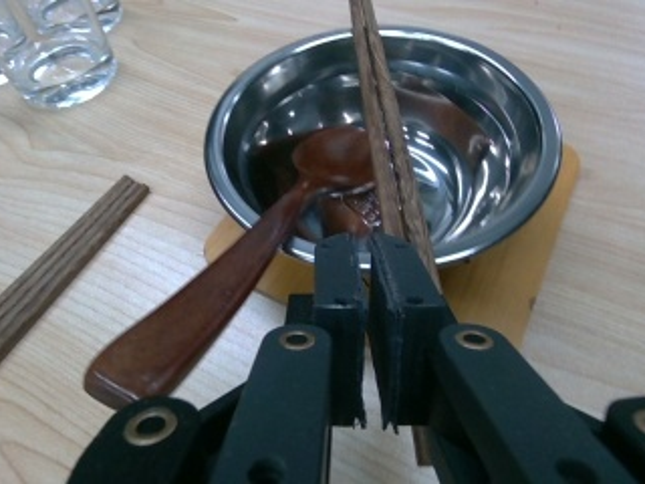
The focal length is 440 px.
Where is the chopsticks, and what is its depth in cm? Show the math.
Location: (388, 130)
Endpoints: (372, 152), (406, 144)
Apparent size = sqrt((406 - 372)^2 + (152 - 144)^2) = 35 px
True size ≈ 1.3 cm
Depth = focal length * true size / apparent size = 440 * 1.3 / 35 = 16.3 cm
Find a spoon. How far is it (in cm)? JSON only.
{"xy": [230, 273], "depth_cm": 11.5}
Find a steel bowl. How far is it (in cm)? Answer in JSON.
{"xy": [502, 91], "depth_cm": 18.5}
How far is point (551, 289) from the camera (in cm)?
18.0
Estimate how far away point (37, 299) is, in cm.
19.3
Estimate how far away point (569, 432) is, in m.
0.051
